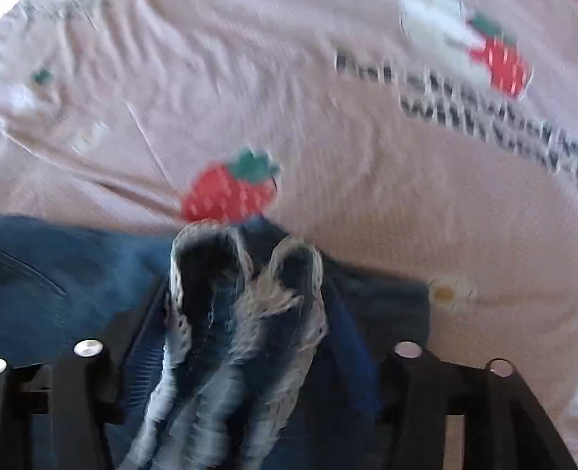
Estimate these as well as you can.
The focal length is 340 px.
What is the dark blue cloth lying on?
A pink strawberry-print sheet
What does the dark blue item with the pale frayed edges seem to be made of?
It seems to be made of fabric, possibly denim.
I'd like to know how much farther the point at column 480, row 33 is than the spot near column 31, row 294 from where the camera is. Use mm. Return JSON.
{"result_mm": 80}
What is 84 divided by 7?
12
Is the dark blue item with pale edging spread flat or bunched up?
Bunched up
